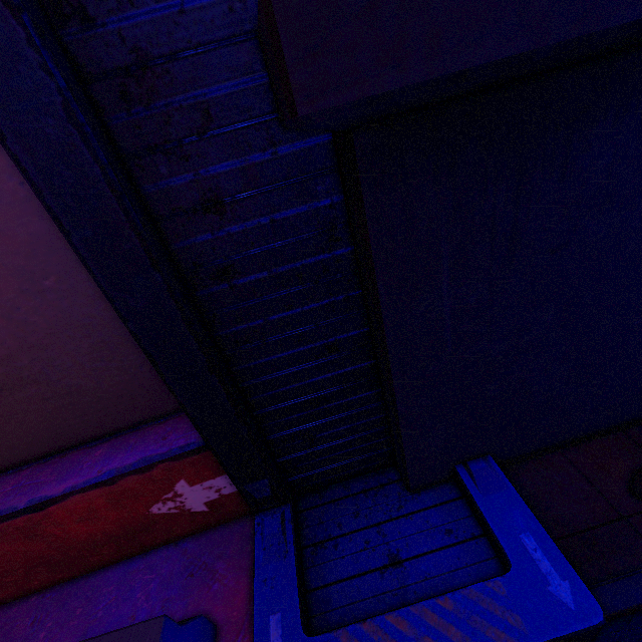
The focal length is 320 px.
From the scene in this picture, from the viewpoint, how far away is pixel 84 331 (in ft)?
9.27

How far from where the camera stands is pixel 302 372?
2781 millimetres

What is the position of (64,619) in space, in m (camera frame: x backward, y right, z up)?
(-3.23, -2.58, -3.00)

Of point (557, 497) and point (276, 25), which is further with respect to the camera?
point (557, 497)

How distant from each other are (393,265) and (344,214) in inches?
19.7

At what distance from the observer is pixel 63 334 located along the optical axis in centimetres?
280

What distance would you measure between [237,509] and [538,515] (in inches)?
119

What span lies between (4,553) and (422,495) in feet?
13.7

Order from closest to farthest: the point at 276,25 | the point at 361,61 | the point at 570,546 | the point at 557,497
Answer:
the point at 276,25 < the point at 361,61 < the point at 570,546 < the point at 557,497

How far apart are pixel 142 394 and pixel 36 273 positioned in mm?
1414

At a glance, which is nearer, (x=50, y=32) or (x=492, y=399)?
(x=50, y=32)

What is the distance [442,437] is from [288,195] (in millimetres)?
2516

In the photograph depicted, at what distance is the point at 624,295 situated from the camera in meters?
2.49

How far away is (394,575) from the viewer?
2.84 meters

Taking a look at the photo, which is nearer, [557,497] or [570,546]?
[570,546]

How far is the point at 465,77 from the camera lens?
135 cm

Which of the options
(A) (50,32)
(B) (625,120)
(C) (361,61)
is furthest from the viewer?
(B) (625,120)

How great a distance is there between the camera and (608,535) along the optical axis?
2723mm

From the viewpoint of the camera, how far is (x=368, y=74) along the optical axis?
1275 millimetres

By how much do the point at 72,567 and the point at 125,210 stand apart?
13.1ft

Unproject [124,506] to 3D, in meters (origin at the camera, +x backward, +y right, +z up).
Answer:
(-3.17, -1.94, -1.83)

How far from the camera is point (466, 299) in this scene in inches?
88.8

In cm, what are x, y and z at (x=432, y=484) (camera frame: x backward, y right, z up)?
(-337, 117, -171)
